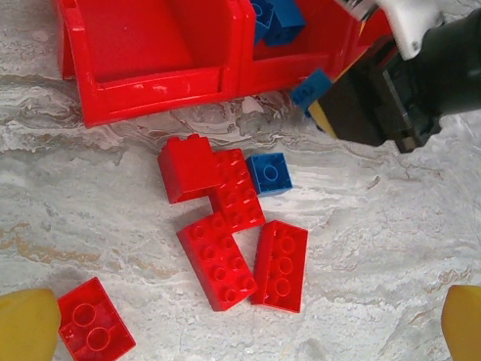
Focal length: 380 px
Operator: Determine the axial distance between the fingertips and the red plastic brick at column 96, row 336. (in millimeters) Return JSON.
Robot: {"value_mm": 88}
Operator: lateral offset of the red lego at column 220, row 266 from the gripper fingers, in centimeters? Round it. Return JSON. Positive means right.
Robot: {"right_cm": -2}
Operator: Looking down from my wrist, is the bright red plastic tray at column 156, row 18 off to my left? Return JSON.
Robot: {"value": true}
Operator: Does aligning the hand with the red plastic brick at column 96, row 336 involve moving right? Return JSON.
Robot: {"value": false}
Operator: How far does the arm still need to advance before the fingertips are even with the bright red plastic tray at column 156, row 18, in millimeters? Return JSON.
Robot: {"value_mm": 293}
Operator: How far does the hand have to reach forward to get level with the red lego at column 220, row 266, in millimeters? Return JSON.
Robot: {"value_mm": 144}
